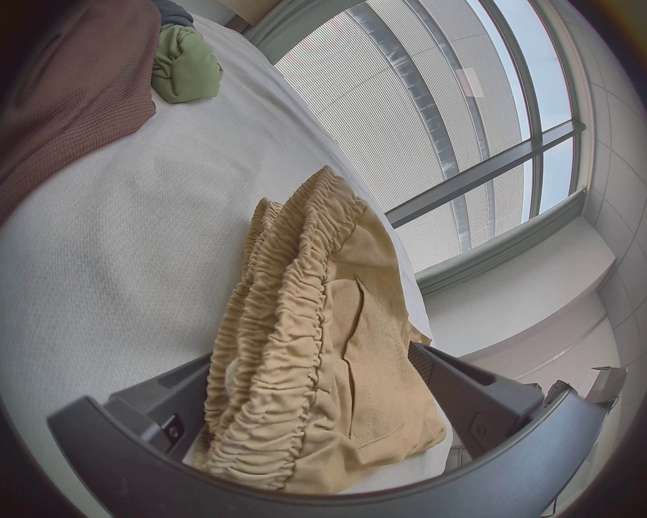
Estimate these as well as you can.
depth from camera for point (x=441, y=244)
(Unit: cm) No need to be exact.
Approximately 146 centimetres
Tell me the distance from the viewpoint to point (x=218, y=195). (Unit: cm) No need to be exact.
Approximately 11 centimetres
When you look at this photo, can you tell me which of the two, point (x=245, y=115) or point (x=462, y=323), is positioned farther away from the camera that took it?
Point (x=462, y=323)
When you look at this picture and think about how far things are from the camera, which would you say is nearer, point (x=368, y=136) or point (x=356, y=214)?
Point (x=356, y=214)
